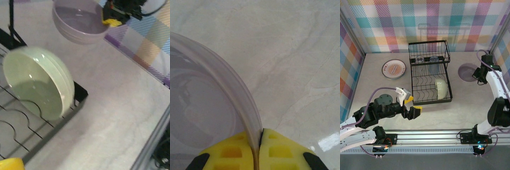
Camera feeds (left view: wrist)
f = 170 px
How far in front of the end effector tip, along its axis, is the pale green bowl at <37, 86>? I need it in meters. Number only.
0.320

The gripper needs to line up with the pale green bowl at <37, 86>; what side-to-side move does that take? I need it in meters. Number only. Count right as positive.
-0.173

